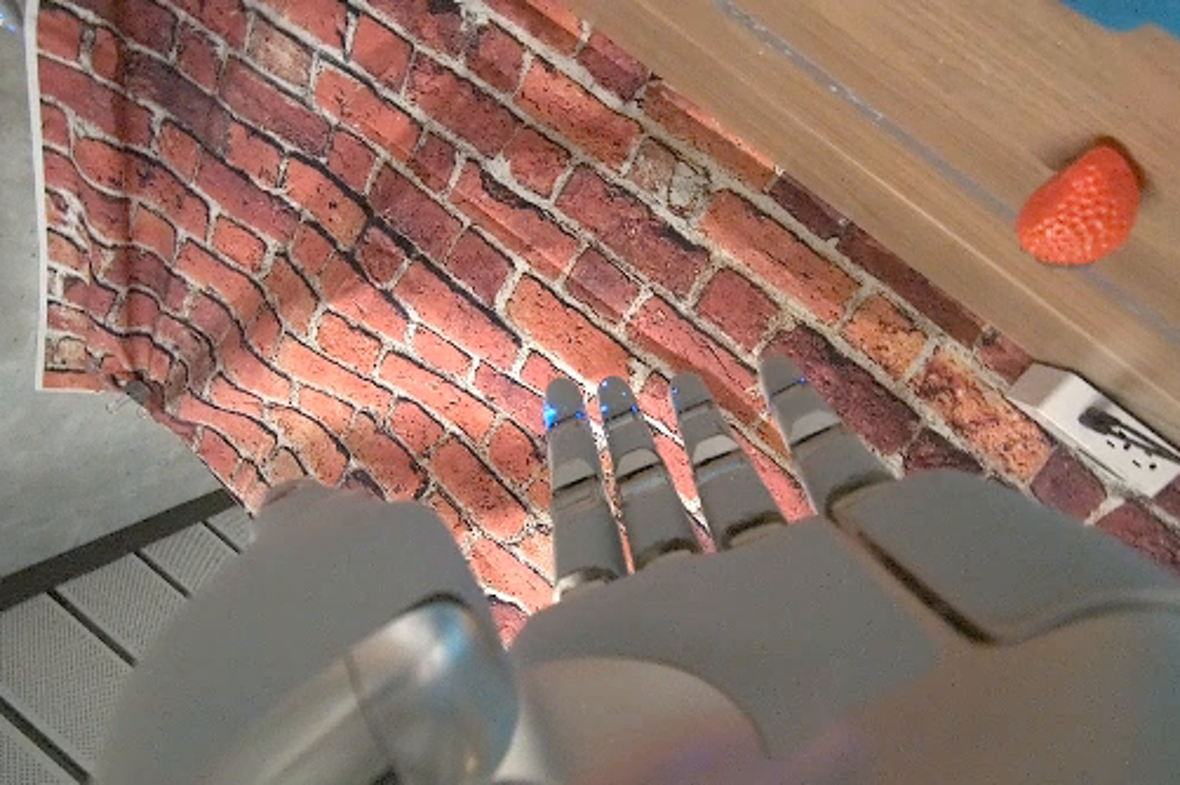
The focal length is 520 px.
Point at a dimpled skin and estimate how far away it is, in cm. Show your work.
Location: (1077, 205)
Edge pixels: (1054, 175), (1117, 248)
Apparent size = √((1117 - 1054)² + (248 - 175)²) = 96 px
Real size ≈ 4.1 cm
Distance = focal length · real size / apparent size = 520 · 4.1 / 96 = 22.2 cm
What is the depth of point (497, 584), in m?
0.752
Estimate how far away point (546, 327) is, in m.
0.650
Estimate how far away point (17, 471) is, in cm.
110.2
